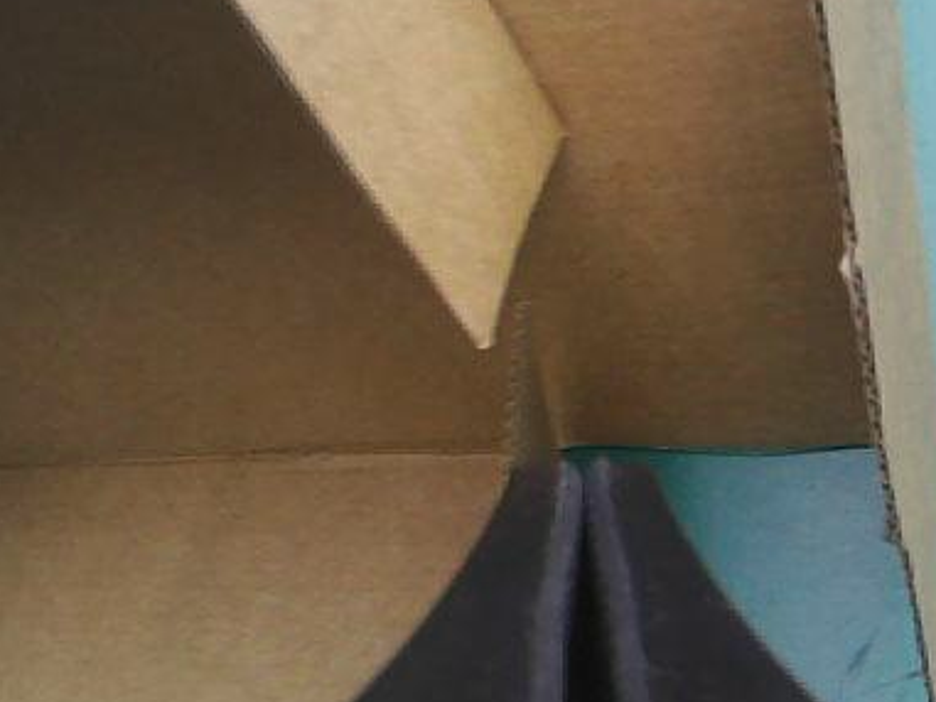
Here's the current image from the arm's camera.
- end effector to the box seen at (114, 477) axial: 21.1 centimeters.
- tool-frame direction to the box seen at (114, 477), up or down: Down.
